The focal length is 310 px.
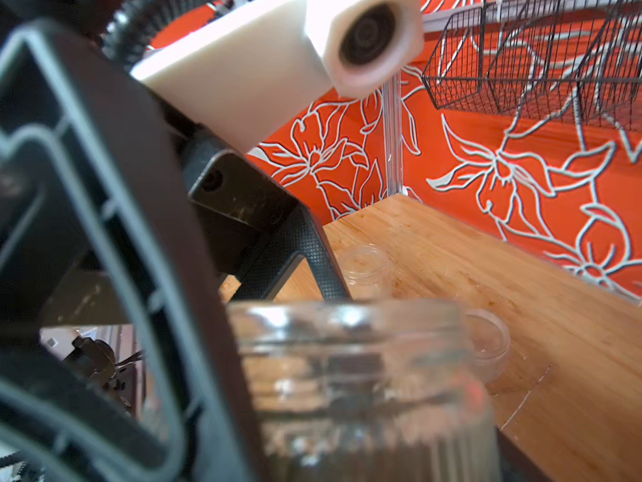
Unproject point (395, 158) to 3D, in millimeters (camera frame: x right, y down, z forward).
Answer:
(218, -224, 896)

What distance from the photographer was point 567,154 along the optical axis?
1.675 ft

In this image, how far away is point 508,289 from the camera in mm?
537

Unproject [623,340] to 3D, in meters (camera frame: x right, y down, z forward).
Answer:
(0.419, 0.128, 0.426)

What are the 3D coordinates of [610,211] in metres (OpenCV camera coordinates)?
(0.457, -0.044, 0.485)

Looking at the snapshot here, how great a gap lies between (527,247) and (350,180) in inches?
17.82

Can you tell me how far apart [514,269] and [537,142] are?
0.215m

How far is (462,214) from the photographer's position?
757mm

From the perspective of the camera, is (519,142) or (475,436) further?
(519,142)

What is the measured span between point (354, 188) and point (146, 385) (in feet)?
2.159

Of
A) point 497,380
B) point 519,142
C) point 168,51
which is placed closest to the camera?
point 168,51

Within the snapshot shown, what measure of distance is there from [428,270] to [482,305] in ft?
0.397

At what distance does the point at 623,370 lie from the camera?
0.394 m

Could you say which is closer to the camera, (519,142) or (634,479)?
(634,479)

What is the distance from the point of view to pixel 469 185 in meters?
0.707

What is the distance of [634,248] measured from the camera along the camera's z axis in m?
0.473

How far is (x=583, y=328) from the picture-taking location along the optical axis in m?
0.450

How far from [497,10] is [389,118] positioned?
36.1 cm

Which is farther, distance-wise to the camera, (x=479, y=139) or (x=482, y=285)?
(x=479, y=139)

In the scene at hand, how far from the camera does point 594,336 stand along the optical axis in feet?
1.438

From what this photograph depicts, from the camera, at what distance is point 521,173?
0.591 m

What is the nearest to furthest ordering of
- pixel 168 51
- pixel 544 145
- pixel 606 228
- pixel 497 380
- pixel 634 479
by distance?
1. pixel 168 51
2. pixel 634 479
3. pixel 497 380
4. pixel 606 228
5. pixel 544 145

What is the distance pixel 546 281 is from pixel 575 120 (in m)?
0.248
